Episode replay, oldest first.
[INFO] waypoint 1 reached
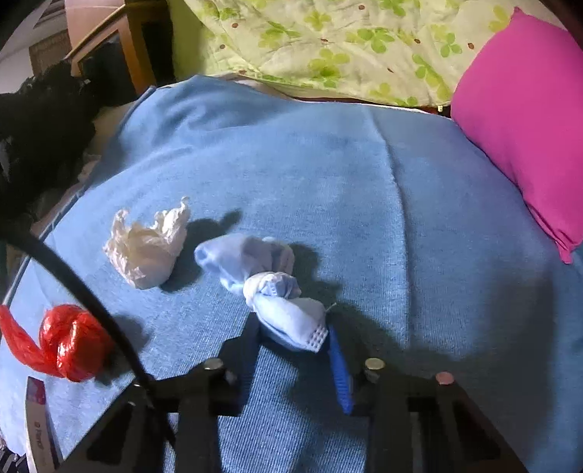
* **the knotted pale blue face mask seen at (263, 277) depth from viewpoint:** 117 millimeters
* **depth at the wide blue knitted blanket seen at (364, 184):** 199 millimeters
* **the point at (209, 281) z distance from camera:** 152 millimeters
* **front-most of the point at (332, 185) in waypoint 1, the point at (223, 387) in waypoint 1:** the point at (223, 387) in waypoint 1
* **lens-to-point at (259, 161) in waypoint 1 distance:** 252 millimeters
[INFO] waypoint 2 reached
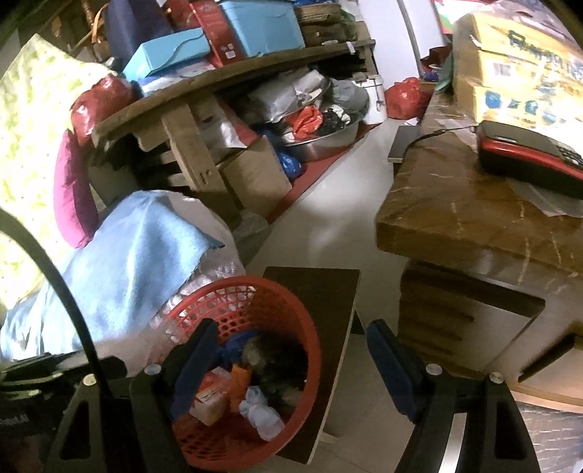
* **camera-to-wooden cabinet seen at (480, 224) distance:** 115 millimeters
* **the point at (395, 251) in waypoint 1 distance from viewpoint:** 146 millimeters
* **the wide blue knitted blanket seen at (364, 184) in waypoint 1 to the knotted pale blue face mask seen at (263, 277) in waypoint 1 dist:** 131 millimeters
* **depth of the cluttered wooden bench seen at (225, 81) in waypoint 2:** 677 millimeters
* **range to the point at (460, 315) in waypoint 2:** 201 millimeters
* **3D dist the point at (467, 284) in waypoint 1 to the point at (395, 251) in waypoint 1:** 56 millimeters
